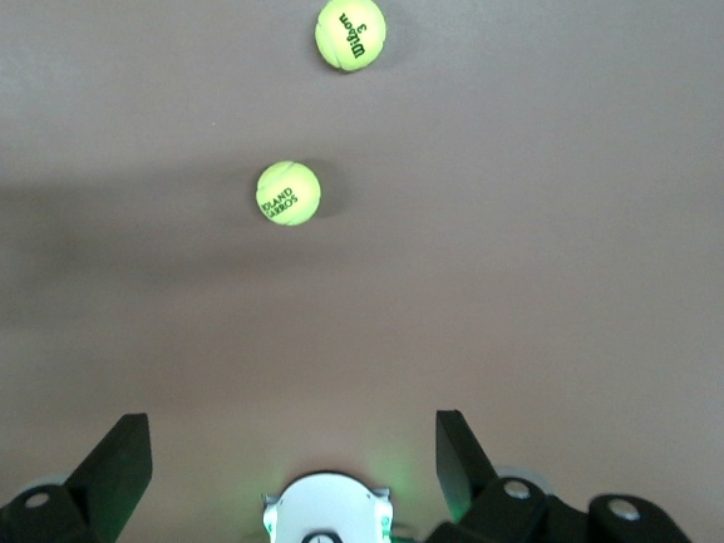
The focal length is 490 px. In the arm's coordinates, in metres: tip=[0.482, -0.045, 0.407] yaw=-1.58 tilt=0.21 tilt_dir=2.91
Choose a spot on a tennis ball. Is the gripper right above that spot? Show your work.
Tennis ball: pixel (351, 28)
Where the gripper would land: (328, 182)
Gap right in the image ≈ 0.025 m
Gap up in the image ≈ 0.156 m
Image right, in the arm's axes = (cos(yaw), sin(yaw)) = (cos(-1.58), sin(-1.58)) = (-0.009, -1.000)
Image up, in the arm's axes = (-sin(yaw), cos(yaw)) = (1.000, -0.009)
Move = gap right × image right + gap up × image up = 0.025 × (-0.009, -1.000) + 0.156 × (1.000, -0.009) = (0.156, -0.026) m
Goal = tip + move = (0.482, -0.045) + (0.156, -0.026) = (0.638, -0.071) m
Length of the move = √(0.156² + (-0.026)²) = 0.158 m
Lined up (within 0.02 m)? 0.158 ≥ 0.02, so no
